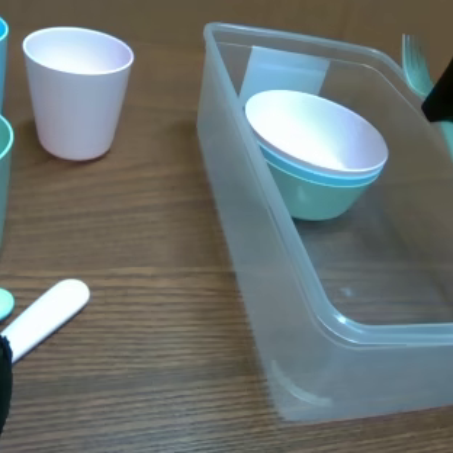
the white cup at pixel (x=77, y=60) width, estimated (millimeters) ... 64
